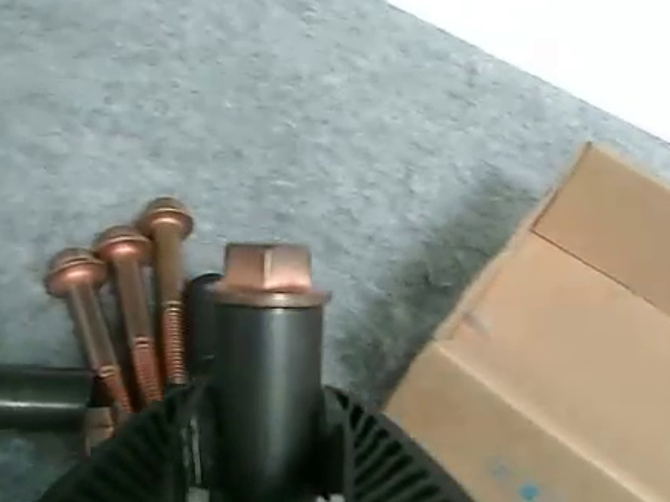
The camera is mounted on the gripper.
Estimate how far from the lens the loose bolts at (126,300) is.
Answer: ~0.213 meters
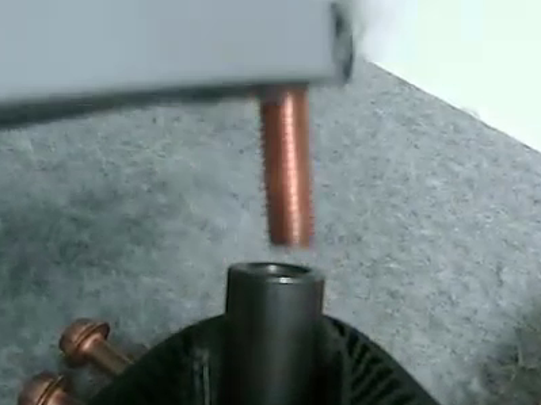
Estimate how far from the lens pixel (18,346) is.
Answer: ~0.227 meters
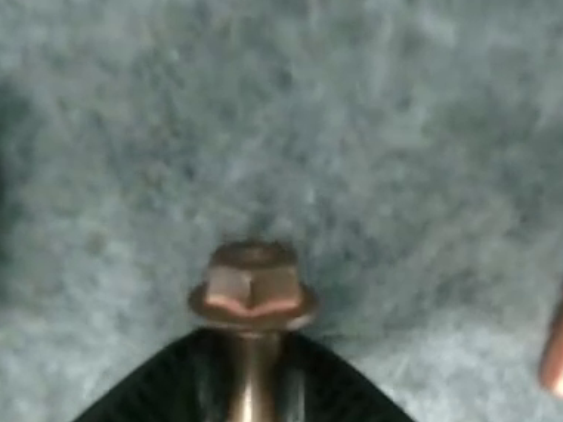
Estimate how far from the lens pixel (251,418) is.
Answer: ~0.121 meters
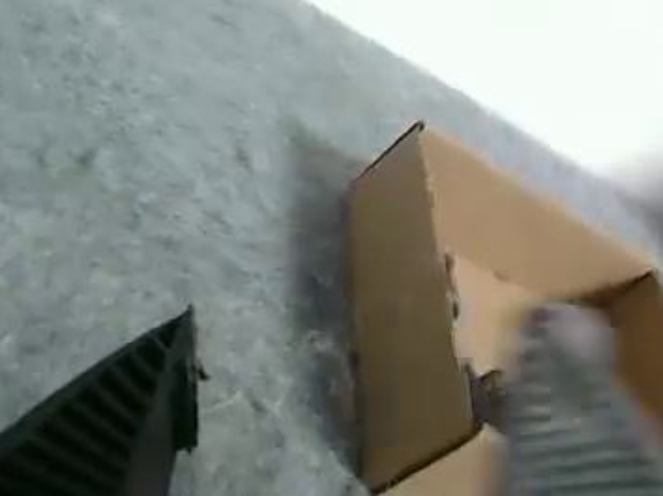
Estimate how far from the lens pixel (42,111) is.
Answer: ~0.263 meters
